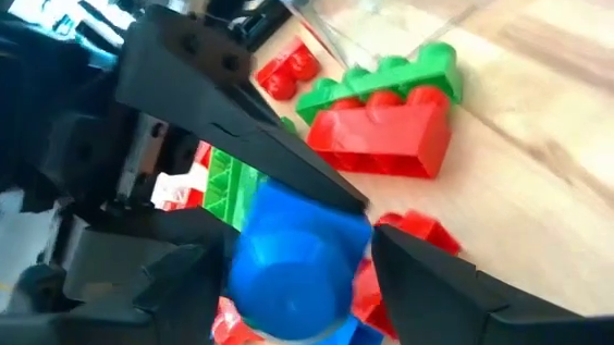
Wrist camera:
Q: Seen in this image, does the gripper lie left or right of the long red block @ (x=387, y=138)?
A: left
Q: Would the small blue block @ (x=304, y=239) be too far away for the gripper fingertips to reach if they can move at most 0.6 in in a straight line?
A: yes
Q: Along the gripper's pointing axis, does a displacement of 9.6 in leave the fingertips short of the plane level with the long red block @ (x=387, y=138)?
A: no
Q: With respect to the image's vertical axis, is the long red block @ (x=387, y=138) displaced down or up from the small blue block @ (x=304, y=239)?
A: up
